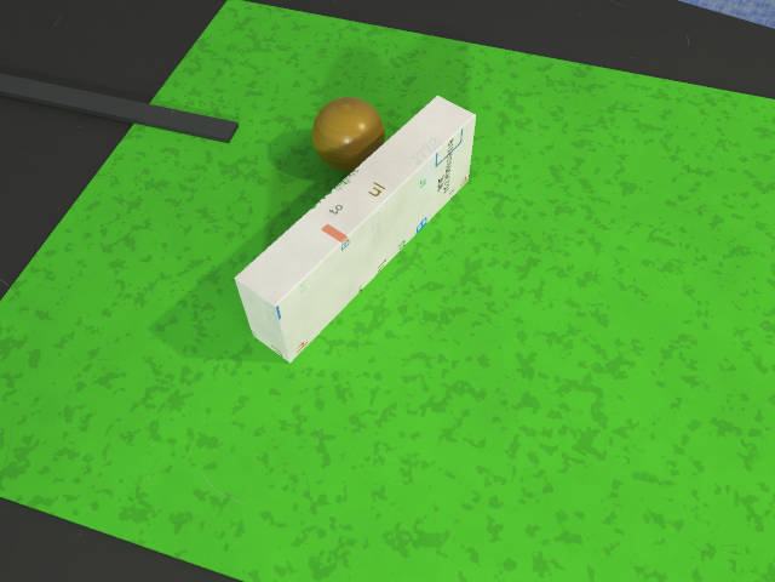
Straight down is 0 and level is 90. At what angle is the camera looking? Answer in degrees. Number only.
35
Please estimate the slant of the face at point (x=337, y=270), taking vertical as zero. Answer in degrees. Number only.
0
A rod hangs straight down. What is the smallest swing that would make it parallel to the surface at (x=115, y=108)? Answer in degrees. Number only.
88
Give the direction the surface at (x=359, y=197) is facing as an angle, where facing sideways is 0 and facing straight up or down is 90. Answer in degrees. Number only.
90
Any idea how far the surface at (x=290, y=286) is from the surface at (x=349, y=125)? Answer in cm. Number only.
12.1
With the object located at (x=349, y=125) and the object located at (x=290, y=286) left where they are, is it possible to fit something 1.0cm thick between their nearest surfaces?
Yep.
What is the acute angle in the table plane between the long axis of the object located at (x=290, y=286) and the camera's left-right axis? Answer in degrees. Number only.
52
